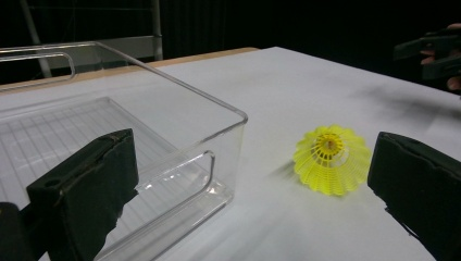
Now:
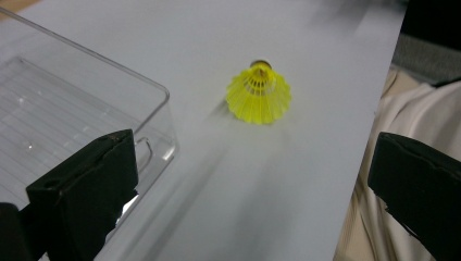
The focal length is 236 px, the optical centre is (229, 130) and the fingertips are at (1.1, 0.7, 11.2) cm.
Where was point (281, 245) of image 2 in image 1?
out of view
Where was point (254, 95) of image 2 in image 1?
[321, 165]
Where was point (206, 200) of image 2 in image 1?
out of view
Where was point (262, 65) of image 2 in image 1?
[331, 137]
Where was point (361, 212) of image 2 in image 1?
out of view
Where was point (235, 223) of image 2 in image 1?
out of view
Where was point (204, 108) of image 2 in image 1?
[265, 168]
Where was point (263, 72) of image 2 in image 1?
[332, 144]
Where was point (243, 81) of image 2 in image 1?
[310, 147]
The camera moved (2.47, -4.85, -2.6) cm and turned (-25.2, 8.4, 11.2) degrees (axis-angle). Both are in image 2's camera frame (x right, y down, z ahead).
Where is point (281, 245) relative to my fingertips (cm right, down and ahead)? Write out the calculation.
In image 1: out of view, so can't triangulate
Depth by eye ≈ 18.9 cm
Right of the camera = (x − centre x) × depth / focal length = (281 − 229) × 18.9 / 236 = 4.2 cm
Down from the camera = (y − centre y) × depth / focal length = (245 − 130) × 18.9 / 236 = 9.2 cm
Offset = (right, down, depth) − fingertips = (4.2, 9.2, 18.9) − (1.1, 0.7, 11.2) = (3.1, 8.5, 7.7) cm
Between the fingers? no
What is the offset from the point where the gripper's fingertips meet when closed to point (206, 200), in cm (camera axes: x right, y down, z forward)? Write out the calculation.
In image 1: out of view, so can't triangulate
Depth by eye ≈ 20.6 cm
Right of the camera = (x − centre x) × depth / focal length = (206 − 229) × 20.6 / 236 = -2.0 cm
Down from the camera = (y − centre y) × depth / focal length = (200 − 130) × 20.6 / 236 = 6.1 cm
Offset = (right, down, depth) − fingertips = (-2.0, 6.1, 20.6) − (1.1, 0.7, 11.2) = (-3.1, 5.4, 9.4) cm
Between the fingers? no
